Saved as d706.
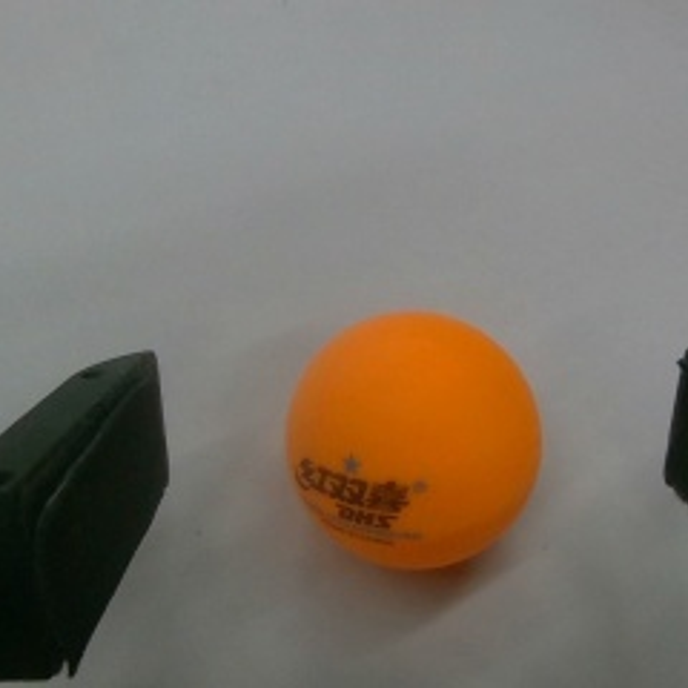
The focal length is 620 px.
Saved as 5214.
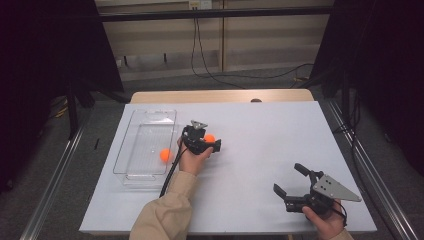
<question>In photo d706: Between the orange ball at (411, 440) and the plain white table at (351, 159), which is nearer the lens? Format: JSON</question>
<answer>{"result": "orange ball"}</answer>
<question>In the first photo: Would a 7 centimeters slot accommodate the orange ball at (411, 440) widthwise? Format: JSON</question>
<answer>{"result": true}</answer>
